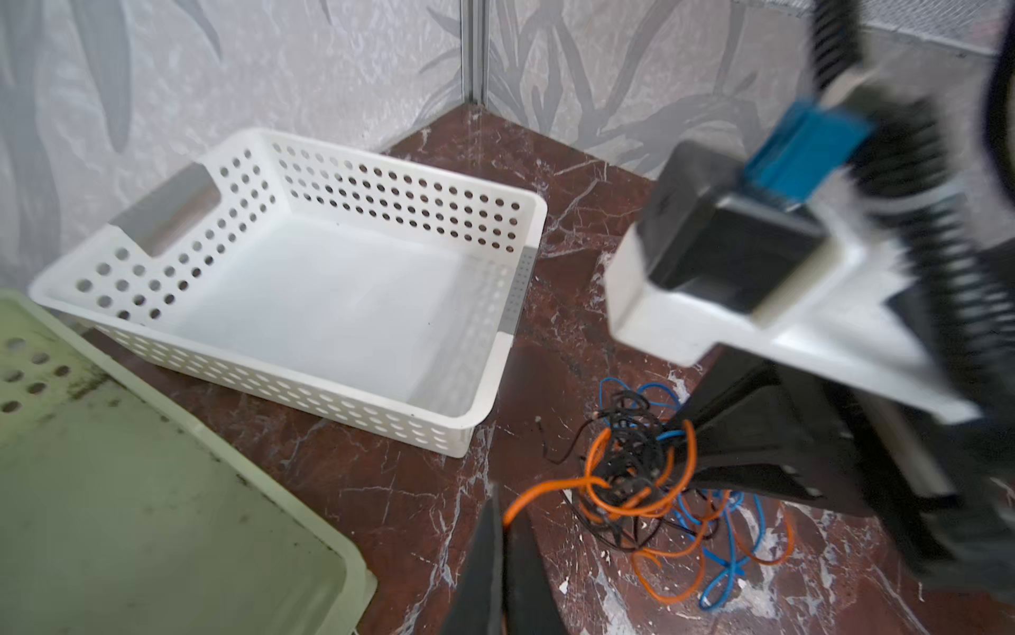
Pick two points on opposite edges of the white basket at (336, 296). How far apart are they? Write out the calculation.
True span ~ 29.7 cm
Edge pixels: (121, 214), (514, 331)
Apparent span = sqrt((514 - 121)**2 + (331 - 214)**2) = 410 px
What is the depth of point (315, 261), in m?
0.35
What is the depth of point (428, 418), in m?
0.19
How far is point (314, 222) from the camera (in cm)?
38.4
